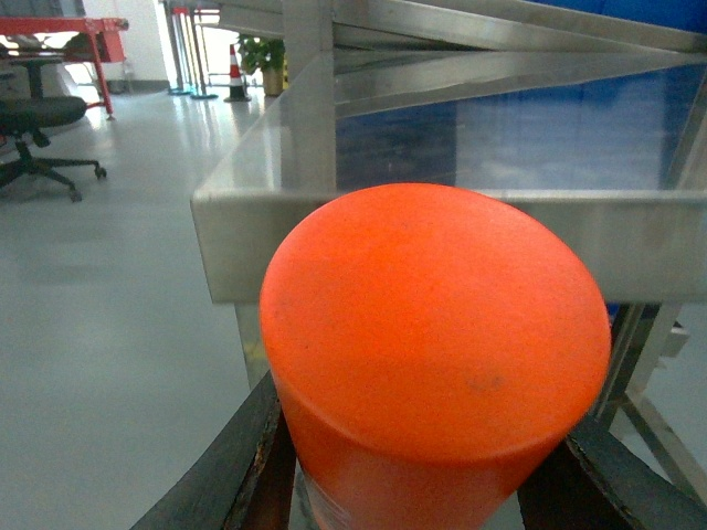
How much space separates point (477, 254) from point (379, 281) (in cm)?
1.5

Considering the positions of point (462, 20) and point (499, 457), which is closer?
point (499, 457)

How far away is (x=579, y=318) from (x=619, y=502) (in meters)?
0.03

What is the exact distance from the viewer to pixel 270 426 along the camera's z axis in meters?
0.07

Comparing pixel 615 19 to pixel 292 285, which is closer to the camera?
pixel 292 285

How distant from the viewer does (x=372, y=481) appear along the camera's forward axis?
63 mm

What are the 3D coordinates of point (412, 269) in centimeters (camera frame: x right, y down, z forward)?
(0.7, -0.1, 6.4)

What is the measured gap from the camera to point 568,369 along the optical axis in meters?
0.06

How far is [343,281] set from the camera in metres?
0.06

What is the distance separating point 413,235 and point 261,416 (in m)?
0.04

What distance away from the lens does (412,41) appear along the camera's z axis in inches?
25.78

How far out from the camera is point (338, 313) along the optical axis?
6.1 centimetres

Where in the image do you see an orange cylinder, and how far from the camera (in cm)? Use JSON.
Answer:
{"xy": [435, 343], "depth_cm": 6.0}

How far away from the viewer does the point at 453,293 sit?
0.06 m

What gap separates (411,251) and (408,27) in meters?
0.67

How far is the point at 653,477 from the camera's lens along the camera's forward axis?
0.07m

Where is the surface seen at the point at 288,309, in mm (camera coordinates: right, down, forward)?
(-10, 5, 62)
